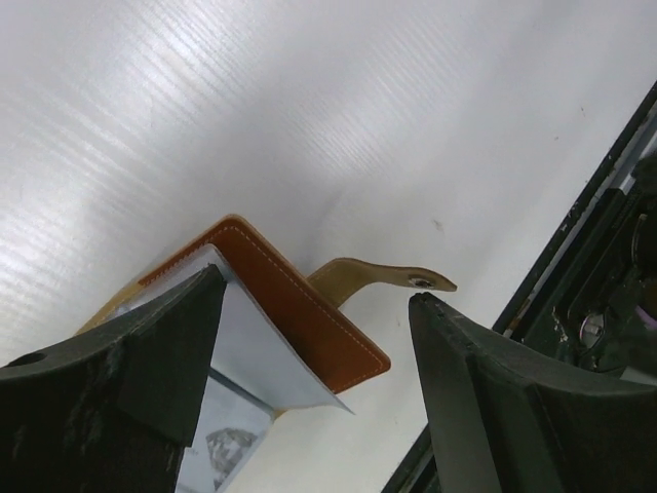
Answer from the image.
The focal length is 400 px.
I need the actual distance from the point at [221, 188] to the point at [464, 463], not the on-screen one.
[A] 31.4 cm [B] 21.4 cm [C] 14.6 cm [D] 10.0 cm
[C]
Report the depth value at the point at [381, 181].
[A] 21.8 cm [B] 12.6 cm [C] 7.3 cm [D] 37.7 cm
[A]
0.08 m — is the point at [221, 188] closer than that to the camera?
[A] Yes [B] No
[B]
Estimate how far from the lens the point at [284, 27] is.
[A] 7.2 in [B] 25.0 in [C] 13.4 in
[A]
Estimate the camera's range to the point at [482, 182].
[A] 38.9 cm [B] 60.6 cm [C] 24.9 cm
[C]
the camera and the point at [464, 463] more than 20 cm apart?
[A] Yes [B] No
[B]
